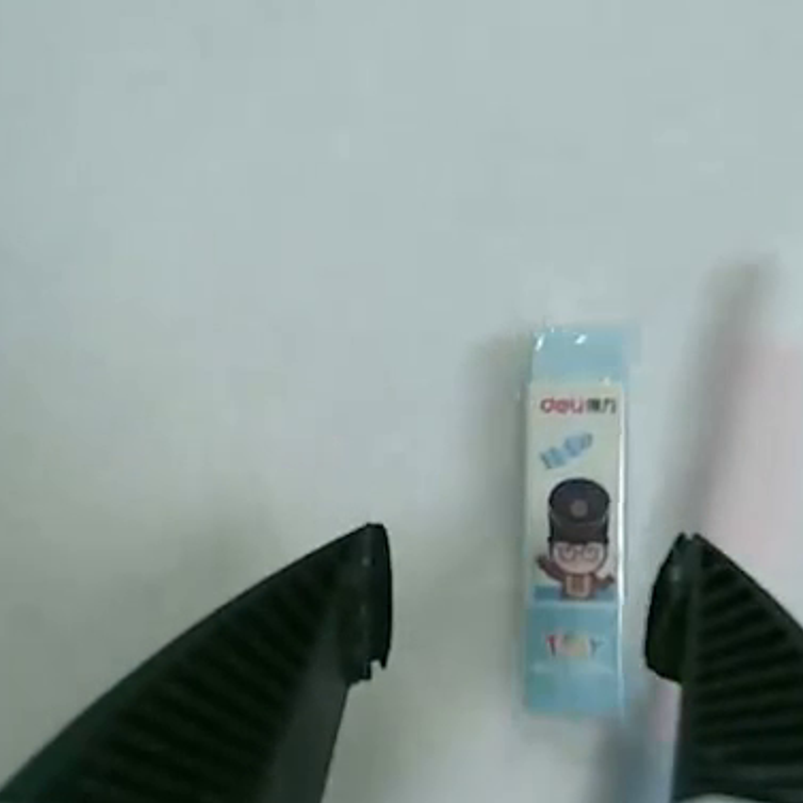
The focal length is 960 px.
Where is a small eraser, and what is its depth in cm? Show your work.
Position in the image: (576, 390)
Edges: (572, 714), (577, 329)
Apparent size = sqrt((577 - 572)^2 + (714 - 329)^2) = 385 px
Actual size ≈ 6.4 cm
Distance from the camera = focal length * actual size / apparent size = 960 * 6.4 / 385 = 16.0 cm
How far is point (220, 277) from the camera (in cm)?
17.7
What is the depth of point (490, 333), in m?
0.172
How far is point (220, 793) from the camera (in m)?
0.086
